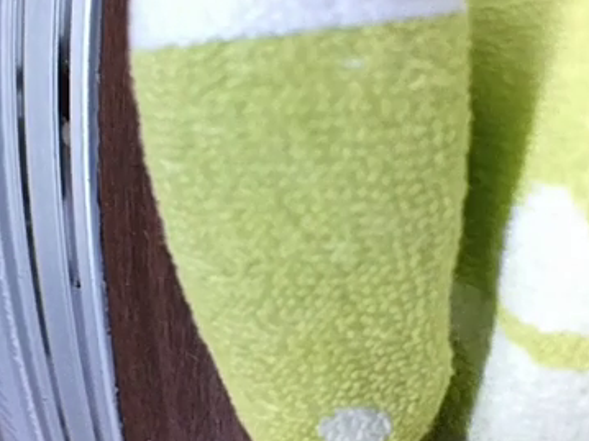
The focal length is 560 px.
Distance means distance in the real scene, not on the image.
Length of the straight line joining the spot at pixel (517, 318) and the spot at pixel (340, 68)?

3.7 cm

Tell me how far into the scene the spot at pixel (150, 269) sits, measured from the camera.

14.2 cm

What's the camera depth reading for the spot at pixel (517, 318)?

6.3 cm

